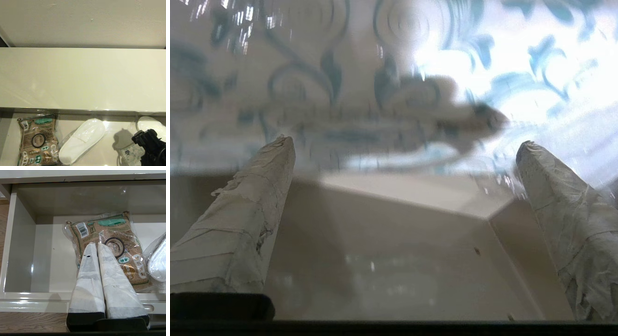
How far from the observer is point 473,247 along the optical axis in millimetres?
292

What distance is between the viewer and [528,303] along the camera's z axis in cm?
28.0

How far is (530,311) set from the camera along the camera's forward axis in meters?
0.277

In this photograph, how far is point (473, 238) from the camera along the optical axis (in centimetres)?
30.0
